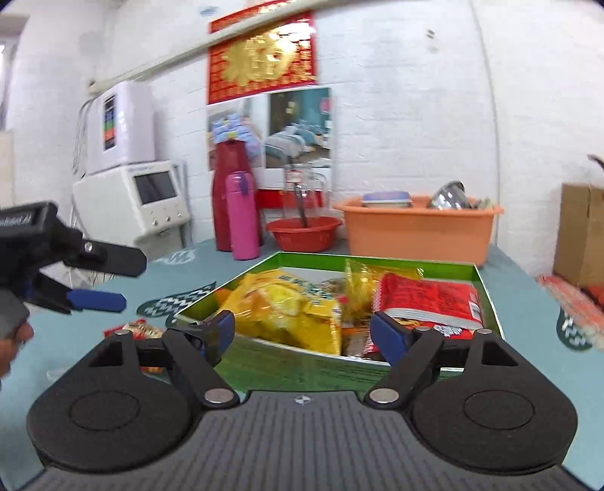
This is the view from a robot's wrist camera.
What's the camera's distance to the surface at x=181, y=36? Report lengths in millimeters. 729 mm.
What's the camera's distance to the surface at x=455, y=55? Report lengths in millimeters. 520 mm.
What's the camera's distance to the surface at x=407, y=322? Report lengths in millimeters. 184 mm.
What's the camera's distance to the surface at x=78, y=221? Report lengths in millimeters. 825 mm.
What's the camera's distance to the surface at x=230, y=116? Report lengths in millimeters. 745 mm.
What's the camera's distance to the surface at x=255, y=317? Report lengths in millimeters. 197 mm.
